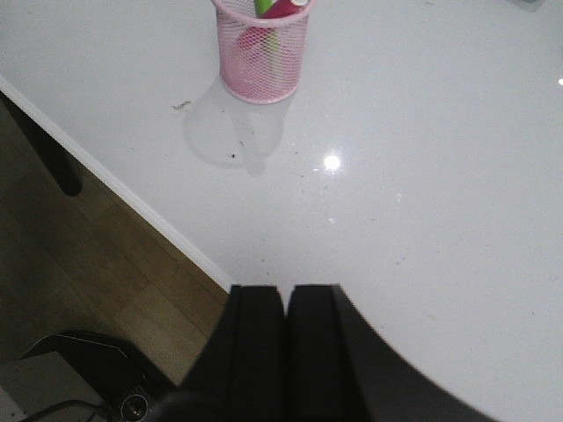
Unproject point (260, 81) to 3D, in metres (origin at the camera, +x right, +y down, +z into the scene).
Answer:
(-0.016, -0.110, 0.397)

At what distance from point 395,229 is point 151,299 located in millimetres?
896

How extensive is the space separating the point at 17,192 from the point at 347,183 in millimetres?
1168

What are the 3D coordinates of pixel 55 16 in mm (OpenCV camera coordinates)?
(-234, -194, 459)

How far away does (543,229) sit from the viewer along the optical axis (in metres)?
0.38

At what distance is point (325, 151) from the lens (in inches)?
15.83

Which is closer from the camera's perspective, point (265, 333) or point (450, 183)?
point (265, 333)

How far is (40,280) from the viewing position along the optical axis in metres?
1.13

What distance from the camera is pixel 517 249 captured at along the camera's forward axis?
1.209 ft

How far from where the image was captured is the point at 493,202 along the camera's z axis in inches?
15.28

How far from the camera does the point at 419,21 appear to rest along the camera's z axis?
490 mm

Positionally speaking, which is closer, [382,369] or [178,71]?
[382,369]

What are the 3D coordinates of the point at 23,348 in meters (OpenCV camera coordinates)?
(-0.615, 0.356, 1.052)

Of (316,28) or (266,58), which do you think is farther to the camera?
(316,28)

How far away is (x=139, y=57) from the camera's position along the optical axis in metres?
0.44

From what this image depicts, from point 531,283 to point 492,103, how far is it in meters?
0.19

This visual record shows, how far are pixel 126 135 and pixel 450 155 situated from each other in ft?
0.99

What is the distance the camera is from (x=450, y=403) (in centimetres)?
7.2

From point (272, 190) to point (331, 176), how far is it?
0.06m

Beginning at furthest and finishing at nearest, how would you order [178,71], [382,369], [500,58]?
[500,58] → [178,71] → [382,369]

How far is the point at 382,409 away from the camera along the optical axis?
0.07m

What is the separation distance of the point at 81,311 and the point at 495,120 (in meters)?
1.04

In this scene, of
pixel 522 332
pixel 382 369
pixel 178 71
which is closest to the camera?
pixel 382 369
